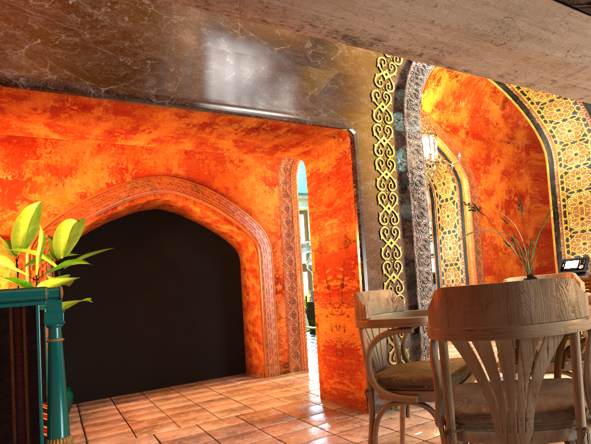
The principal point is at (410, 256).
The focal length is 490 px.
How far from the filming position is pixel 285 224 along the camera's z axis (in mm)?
7611

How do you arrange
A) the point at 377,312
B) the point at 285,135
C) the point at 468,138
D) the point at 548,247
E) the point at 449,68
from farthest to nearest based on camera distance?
1. the point at 548,247
2. the point at 468,138
3. the point at 285,135
4. the point at 377,312
5. the point at 449,68

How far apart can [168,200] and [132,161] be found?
67 centimetres

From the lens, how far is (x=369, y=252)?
4.74 metres

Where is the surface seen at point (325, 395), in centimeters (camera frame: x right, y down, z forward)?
(-94, 151, 538)

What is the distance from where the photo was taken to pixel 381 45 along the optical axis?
8.53 ft

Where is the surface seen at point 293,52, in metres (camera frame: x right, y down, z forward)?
(-1.12, -1.85, 4.45)

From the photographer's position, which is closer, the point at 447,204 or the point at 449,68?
the point at 449,68

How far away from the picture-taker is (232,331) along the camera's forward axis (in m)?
7.81

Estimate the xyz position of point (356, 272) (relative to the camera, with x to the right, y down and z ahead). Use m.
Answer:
(-0.55, 0.14, 4.75)

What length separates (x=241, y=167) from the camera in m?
7.29

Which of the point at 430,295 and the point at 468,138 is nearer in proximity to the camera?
the point at 430,295

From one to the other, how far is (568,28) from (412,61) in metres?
2.79

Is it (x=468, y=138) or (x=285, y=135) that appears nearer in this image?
(x=285, y=135)

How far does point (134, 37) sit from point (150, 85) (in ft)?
1.18

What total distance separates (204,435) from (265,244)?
3.46 meters

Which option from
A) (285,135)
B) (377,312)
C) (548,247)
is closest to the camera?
(377,312)

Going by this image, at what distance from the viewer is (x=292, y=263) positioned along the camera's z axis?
762 centimetres

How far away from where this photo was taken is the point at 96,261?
6.81 meters

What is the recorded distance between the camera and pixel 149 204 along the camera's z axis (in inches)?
270

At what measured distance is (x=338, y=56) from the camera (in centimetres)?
472

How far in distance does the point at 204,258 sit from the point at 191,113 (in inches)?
162

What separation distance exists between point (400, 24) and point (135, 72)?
2396mm
